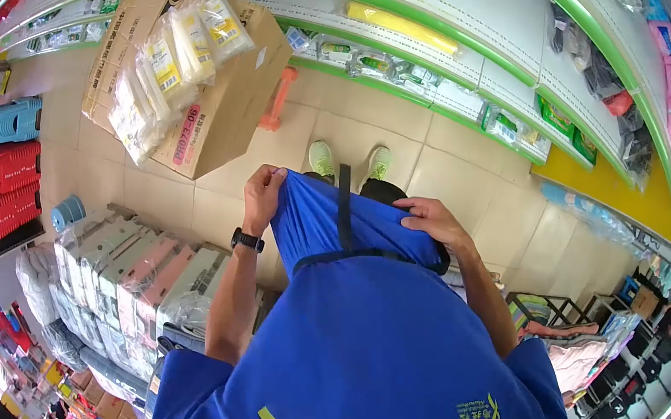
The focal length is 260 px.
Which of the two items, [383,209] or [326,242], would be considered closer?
[326,242]

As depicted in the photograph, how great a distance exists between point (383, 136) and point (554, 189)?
4.237ft

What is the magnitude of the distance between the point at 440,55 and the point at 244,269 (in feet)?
2.871

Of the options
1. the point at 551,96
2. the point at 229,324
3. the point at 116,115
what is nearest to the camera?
the point at 229,324

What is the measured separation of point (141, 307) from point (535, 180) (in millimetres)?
2728

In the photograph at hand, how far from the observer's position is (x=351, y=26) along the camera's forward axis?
2.280 feet

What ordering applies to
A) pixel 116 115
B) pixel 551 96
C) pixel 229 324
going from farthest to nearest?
1. pixel 551 96
2. pixel 116 115
3. pixel 229 324

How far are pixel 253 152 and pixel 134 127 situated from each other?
1.031 metres

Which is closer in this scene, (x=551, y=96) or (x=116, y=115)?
(x=116, y=115)

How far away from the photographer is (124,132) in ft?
1.519

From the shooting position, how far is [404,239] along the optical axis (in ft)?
1.557

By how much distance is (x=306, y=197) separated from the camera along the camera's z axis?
1.621 ft

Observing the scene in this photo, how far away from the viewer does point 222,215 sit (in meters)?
1.452

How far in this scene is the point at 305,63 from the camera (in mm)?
1106

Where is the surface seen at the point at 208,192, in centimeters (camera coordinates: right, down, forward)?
(-76.3, -10.3, 145.4)

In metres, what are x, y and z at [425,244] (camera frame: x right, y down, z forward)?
(0.174, 0.068, 0.489)

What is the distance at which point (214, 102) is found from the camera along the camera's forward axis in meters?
0.485

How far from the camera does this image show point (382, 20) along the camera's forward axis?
719 mm

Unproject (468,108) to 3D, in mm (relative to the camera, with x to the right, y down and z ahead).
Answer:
(704, -530, 1192)

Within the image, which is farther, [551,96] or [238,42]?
[551,96]

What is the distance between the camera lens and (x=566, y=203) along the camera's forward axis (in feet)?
4.349

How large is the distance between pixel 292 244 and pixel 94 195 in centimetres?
203.6

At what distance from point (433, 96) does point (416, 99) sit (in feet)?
0.305
